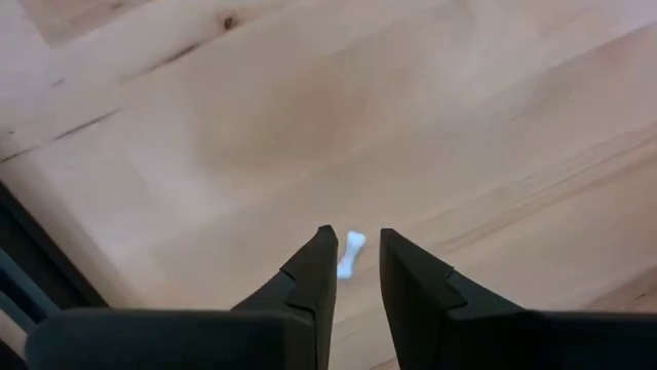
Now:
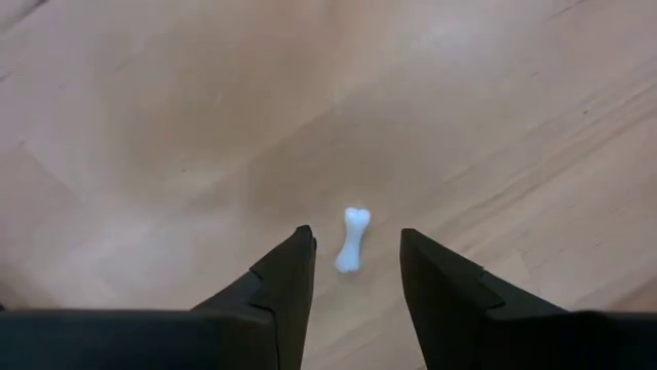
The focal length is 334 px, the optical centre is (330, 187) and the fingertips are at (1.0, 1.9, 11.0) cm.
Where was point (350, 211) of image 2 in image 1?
[351, 233]
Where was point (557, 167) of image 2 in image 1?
[503, 222]
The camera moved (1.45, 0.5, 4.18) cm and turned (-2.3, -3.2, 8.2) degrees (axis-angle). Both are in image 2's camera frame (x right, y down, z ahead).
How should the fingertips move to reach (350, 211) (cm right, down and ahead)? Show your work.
Same point in image 1: (351, 233)
Lens distortion: small
Without the rotation = (351, 233) rotated by (2.3, 3.2, -8.2) degrees = (375, 215)
Parallax in x = 375 - 350 = 25 px
Pixels from centre = 375 - 330 = 45 px
Depth = (focal length · move right - pixels from centre · move ahead) / parallax = (334 · 1.45 - 45 · 4.18) / 25 = (484.3 - 188.1) / 25 = 296.2 / 25 = 11.8 cm
Right of the camera = (x - centre x) · depth / focal length = (350 - 330) · 11.8 / 334 = 0.7 cm
Down from the camera = (y - centre y) · depth / focal length = (211 - 187) · 11.8 / 334 = 0.8 cm
From the fingertips = (right, down, depth) - fingertips = (0.7, 0.8, 11.8) - (1.0, 1.9, 11.0) = (-0.3, -1.1, 0.8) cm
Between the fingers? maybe
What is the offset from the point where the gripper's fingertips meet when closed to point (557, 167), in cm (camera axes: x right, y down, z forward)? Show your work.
Same point in image 1: (503, 222)
Lens distortion: small
Without the rotation = (503, 222) rotated by (2.3, 3.2, -8.2) degrees = (529, 182)
Parallax in x = 529 - 557 = -28 px
Pixels from centre = 529 - 330 = 199 px
Depth = (focal length · move right - pixels from centre · move ahead) / parallax = (334 · 1.45 - 199 · 4.18) / (-28) = (484.3 - 831.82) / (-28) = -347.52 / (-28) = 12.4 cm
Right of the camera ≈ 8.6 cm
Down from the camera ≈ -0.8 cm
From the fingertips = (right, down, depth) - fingertips = (8.6, -0.8, 12.4) - (1.0, 1.9, 11.0) = (7.6, -2.7, 1.4) cm
Between the fingers? no
